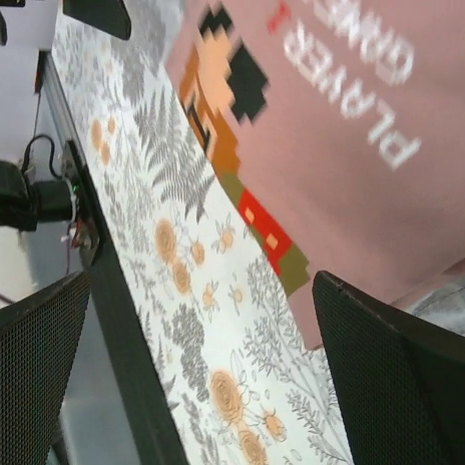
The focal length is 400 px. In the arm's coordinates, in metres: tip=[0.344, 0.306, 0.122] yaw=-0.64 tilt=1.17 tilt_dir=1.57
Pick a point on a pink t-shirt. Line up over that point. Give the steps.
Pink t-shirt: pixel (356, 109)
Going straight down, the gripper lands at: (320, 265)
Error right in the image ≈ 0.025 m
Error up in the image ≈ 0.067 m
Image right, in the arm's axes = (cos(yaw), sin(yaw)) = (cos(-0.64), sin(-0.64)) = (0.802, -0.597)
Image up, in the arm's axes = (-sin(yaw), cos(yaw)) = (0.597, 0.802)
Move = error right * image right + error up * image up = 0.025 * (0.802, -0.597) + 0.067 * (0.597, 0.802) = (0.060, 0.039) m
Target = tip + move = (0.344, 0.306) + (0.060, 0.039) = (0.404, 0.345) m
Distance to move = sqrt(0.060^2 + 0.039^2) = 0.072 m
Already lined up (within 0.02 m)? 0.072 >= 0.02, so no
